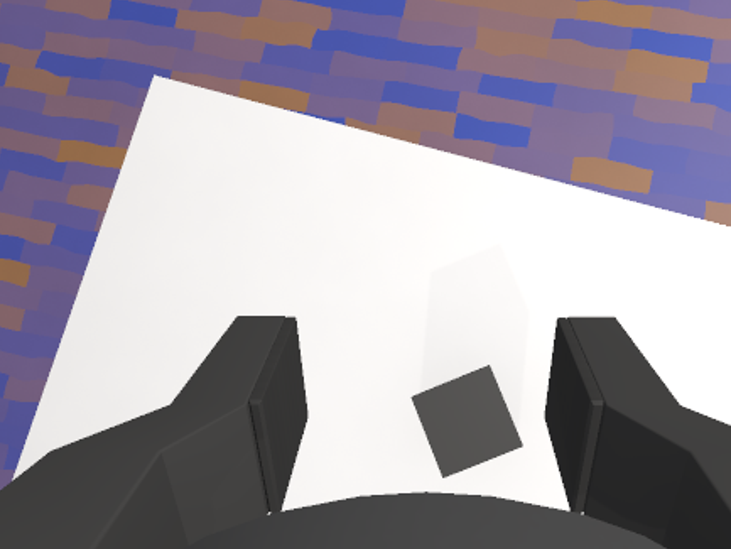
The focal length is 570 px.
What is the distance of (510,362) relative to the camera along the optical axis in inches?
8.81

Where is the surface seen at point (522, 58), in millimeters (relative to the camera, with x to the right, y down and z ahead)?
(68, -93, 243)

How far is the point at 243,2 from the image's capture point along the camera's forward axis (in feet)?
0.90

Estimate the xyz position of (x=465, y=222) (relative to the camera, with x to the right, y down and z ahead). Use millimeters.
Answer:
(42, -22, 237)

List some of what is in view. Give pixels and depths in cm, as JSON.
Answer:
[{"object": "block", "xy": [466, 421], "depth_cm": 19.4}]

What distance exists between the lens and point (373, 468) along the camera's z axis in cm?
22.8

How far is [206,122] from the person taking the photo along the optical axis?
0.27 metres

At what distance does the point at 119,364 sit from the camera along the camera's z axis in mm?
258

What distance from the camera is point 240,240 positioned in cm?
25.6

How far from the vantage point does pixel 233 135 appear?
26.4cm

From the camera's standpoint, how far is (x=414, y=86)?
0.825 feet
